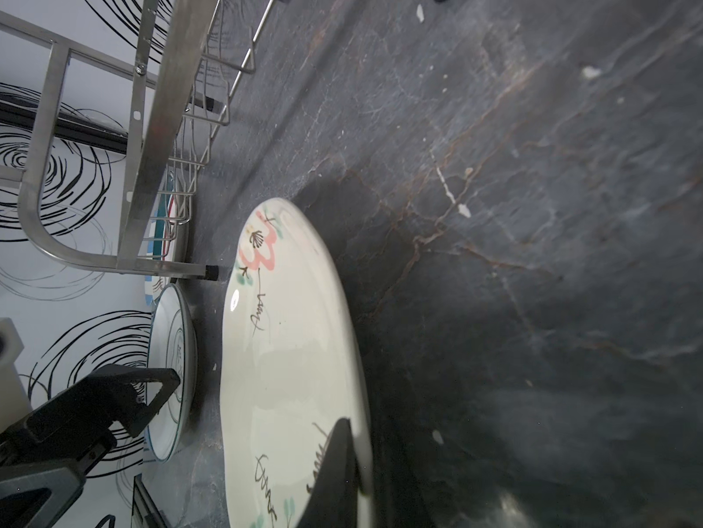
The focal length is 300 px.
<question>What's the distance to the point at (x=27, y=381) from the camera position (inches)? Use a full sentence.</question>
<answer>The point at (x=27, y=381) sits 23.6 inches from the camera.</answer>
<question>What's the distance to the point at (x=246, y=354) from the camera position (inches)? Use a full sentence.</question>
<answer>The point at (x=246, y=354) sits 8.1 inches from the camera.</answer>
<question>What's the distance to the point at (x=350, y=104) from the camera position (inches)? Use a full sentence.</question>
<answer>The point at (x=350, y=104) sits 6.4 inches from the camera.</answer>
<question>What's the distance to the point at (x=530, y=265) from the camera position (inches)? Use a full sentence.</question>
<answer>The point at (x=530, y=265) sits 3.4 inches from the camera.</answer>
<question>What's the distance to the point at (x=117, y=267) from the camera position (inches)? Use a full sentence.</question>
<answer>The point at (x=117, y=267) sits 10.3 inches from the camera.</answer>
